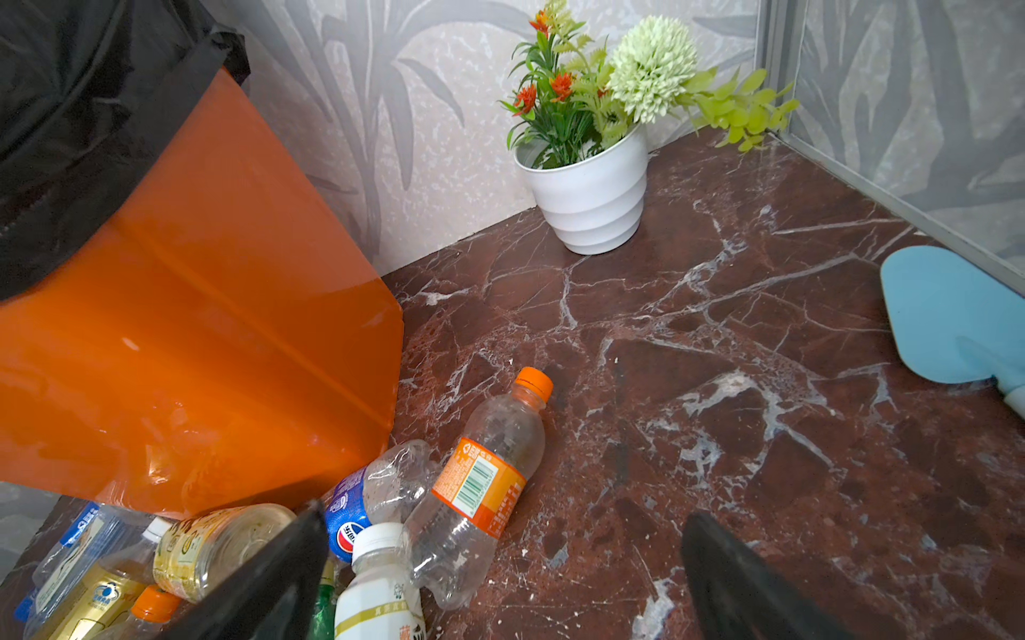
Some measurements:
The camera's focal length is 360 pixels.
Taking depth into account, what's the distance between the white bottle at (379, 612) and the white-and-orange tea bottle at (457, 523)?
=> The direct distance between the white bottle at (379, 612) and the white-and-orange tea bottle at (457, 523) works out to 65 mm.
